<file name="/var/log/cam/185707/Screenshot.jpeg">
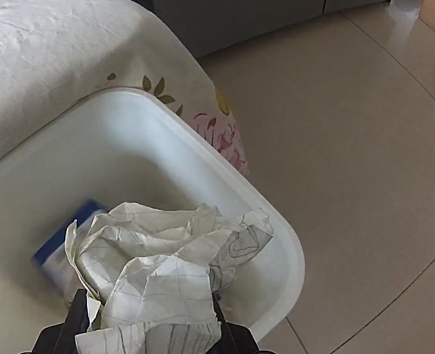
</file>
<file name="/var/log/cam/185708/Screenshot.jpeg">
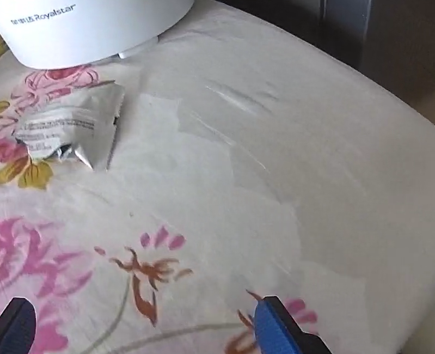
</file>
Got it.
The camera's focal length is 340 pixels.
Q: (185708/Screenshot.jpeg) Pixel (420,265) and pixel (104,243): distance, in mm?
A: Approx. 191 mm
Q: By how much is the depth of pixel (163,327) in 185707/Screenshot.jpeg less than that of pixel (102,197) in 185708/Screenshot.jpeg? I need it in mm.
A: 131 mm
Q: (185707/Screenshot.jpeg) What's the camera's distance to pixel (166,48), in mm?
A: Approx. 259 mm
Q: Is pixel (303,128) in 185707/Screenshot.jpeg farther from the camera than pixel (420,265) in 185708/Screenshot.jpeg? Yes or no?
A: Yes
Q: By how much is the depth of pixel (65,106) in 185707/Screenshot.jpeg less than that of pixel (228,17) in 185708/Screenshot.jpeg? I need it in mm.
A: 92 mm
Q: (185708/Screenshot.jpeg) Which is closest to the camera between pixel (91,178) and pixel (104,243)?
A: Pixel (104,243)
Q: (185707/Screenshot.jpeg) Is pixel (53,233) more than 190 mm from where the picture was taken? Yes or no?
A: Yes
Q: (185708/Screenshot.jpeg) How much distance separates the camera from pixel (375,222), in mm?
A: Approx. 185 mm
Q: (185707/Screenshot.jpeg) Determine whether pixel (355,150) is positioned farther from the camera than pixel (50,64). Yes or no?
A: Yes
